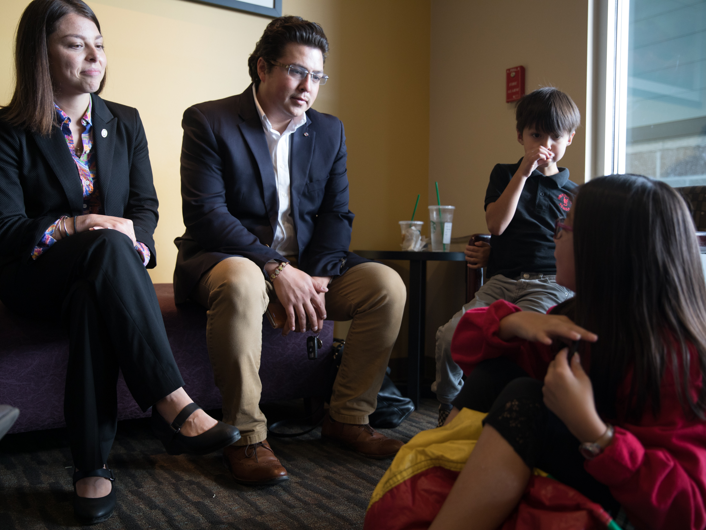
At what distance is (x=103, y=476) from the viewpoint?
1154 millimetres

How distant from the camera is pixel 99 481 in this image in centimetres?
115

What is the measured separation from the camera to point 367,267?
1641 millimetres

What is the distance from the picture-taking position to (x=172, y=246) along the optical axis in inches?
86.8

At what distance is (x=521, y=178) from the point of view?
155cm

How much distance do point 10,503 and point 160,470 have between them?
32 cm

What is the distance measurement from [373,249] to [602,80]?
1.16m

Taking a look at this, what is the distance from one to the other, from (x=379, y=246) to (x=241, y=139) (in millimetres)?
1136

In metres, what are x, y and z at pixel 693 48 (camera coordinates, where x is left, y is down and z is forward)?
(-1.09, -0.69, 1.82)

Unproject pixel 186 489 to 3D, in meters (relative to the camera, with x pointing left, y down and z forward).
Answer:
(0.38, 0.51, 1.28)

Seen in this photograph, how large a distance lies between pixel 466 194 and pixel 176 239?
1.32 meters

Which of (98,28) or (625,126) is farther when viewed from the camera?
(625,126)

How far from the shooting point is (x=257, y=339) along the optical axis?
139 centimetres

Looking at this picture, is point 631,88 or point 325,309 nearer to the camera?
point 325,309

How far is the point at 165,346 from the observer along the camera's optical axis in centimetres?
119

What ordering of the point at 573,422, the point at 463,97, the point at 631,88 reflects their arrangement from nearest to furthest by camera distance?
1. the point at 573,422
2. the point at 631,88
3. the point at 463,97

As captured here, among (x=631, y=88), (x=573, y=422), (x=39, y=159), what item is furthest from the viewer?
(x=631, y=88)

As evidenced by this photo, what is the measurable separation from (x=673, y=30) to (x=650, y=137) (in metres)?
0.35

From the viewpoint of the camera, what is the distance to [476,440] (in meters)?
0.84

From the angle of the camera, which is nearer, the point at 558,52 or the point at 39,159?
the point at 39,159

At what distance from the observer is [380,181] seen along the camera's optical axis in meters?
2.61

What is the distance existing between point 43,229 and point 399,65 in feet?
6.05

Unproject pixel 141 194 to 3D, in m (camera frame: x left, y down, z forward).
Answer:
(0.59, -0.20, 1.58)
